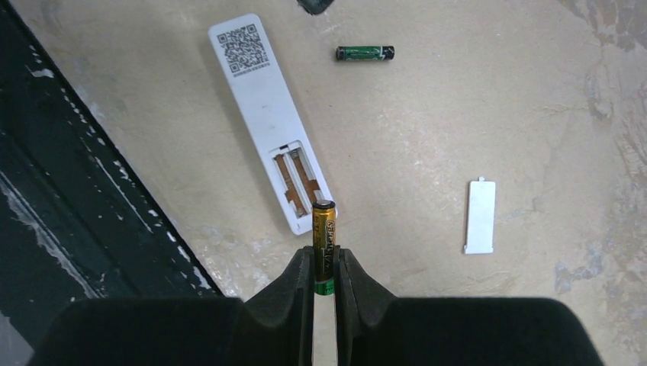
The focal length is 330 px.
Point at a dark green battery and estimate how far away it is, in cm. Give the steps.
Location: (358, 52)
Opposite edges: (336, 52), (394, 52)
Size in the image = 394 - 336 = 58 px
Physical size ≈ 4.4 cm
Depth = focal length · physical size / size in the image = 330 · 4.4 / 58 = 25.0 cm
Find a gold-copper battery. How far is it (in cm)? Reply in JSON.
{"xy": [324, 215], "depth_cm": 13.4}
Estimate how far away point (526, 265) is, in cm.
29.2
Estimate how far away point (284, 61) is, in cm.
23.9
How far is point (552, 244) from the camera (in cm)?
29.5
